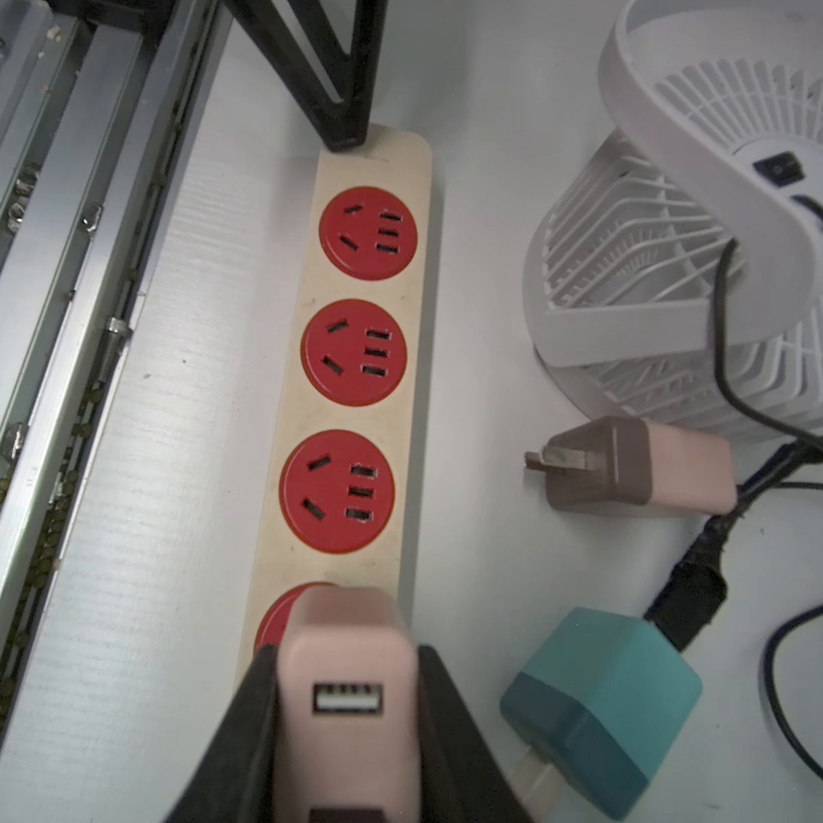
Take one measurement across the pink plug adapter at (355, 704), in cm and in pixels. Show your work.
True size: about 2.1 cm
Edges: (279, 704), (415, 704)
Size in pixels = 415 - 279 = 136 px
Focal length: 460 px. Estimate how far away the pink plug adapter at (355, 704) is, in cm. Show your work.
Depth = focal length * true size / size in pixels = 460 * 2.1 / 136 = 7.1 cm
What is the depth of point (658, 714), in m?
0.131
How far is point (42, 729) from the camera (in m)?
0.149
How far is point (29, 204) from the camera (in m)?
0.193
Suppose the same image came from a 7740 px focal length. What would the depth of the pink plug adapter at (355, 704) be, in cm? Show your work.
Depth = focal length * true size / size in pixels = 7740 * 2.1 / 136 = 119.5 cm
